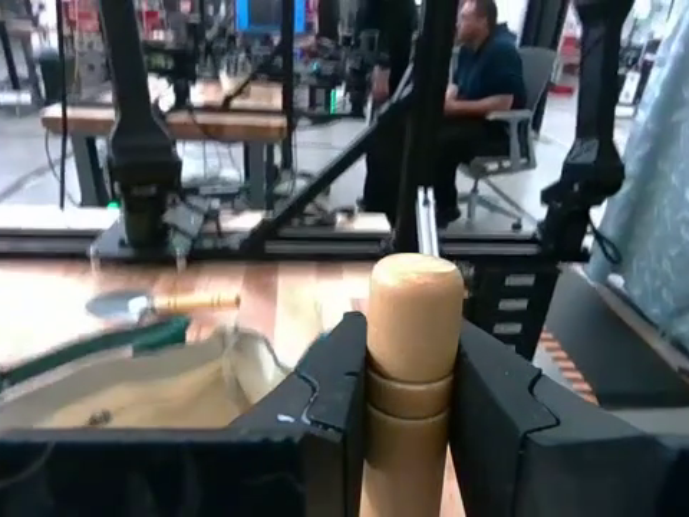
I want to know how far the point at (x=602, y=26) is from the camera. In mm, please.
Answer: about 585 mm
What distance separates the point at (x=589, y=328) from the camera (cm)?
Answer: about 213.1 cm
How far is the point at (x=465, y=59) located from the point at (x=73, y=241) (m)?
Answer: about 2.543 m
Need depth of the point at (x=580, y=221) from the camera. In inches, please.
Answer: about 26.9 in
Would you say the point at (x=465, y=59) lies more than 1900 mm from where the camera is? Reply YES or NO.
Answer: YES
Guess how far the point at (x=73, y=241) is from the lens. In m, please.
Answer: about 0.642 m
